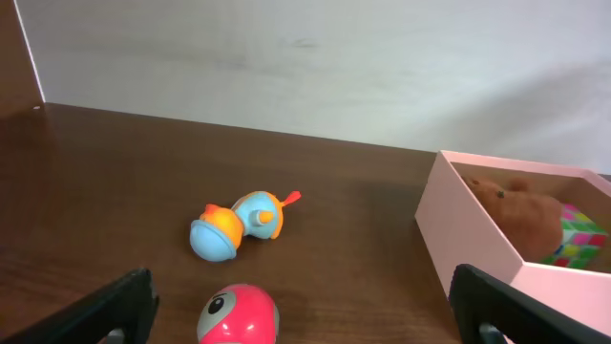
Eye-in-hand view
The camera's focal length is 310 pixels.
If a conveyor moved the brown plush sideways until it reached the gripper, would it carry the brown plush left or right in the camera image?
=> Left
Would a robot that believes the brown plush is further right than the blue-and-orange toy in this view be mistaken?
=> No
